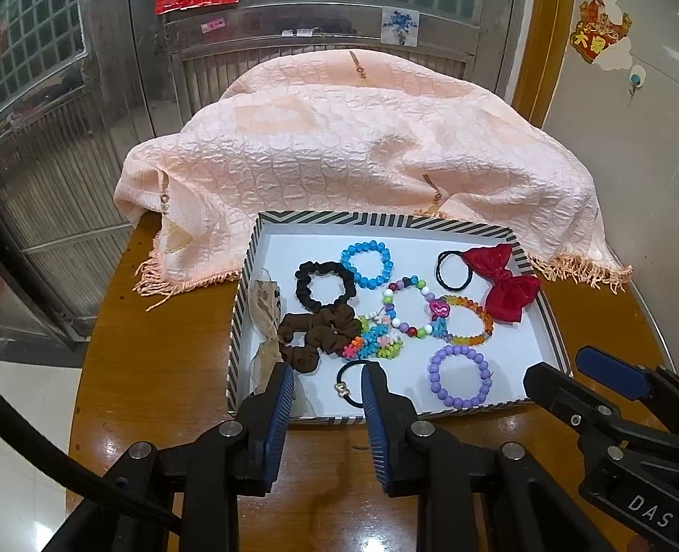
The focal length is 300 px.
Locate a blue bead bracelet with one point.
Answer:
(367,263)

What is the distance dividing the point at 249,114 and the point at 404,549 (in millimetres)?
490

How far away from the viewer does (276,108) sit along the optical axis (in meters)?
0.346

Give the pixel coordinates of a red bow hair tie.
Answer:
(506,278)

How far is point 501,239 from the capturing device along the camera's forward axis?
0.377 m

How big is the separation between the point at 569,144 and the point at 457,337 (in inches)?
23.62

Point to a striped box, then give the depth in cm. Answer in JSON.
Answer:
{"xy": [242, 288], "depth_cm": 27.6}

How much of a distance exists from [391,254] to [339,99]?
10.11 inches

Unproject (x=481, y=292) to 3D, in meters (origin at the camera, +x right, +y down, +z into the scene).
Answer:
(0.169, 0.018, 0.332)

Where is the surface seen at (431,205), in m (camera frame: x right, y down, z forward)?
(0.133, -0.103, 0.414)

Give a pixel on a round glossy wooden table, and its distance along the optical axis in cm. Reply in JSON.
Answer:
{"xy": [329, 495], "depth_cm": 19.4}

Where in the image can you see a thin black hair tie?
[353, 387]

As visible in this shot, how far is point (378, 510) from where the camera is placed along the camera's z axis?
18.7 centimetres

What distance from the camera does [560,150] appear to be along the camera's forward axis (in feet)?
1.152

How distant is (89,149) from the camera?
0.507 meters

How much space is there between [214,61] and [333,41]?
0.235 meters

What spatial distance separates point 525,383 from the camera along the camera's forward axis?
0.122 metres

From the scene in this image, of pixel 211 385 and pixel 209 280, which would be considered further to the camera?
pixel 209 280

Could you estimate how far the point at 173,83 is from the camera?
46.3 cm

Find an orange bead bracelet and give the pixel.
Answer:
(469, 320)

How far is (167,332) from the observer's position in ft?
0.914

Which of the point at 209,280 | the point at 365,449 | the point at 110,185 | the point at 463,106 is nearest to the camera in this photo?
the point at 365,449

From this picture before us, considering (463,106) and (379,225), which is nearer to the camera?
(379,225)
